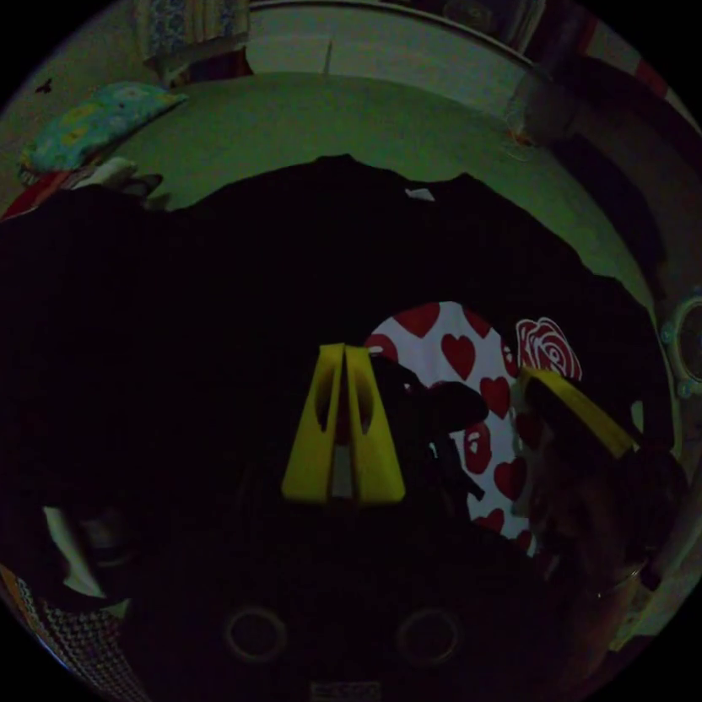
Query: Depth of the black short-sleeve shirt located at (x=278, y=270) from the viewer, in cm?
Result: 29.2 centimeters
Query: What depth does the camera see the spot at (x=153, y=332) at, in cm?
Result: 23.8 centimeters
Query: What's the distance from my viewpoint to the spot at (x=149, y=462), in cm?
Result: 19.5 centimeters
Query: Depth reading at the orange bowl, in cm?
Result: no orange bowl in view
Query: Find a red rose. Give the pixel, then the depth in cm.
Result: (x=548, y=347), 32.4 centimeters
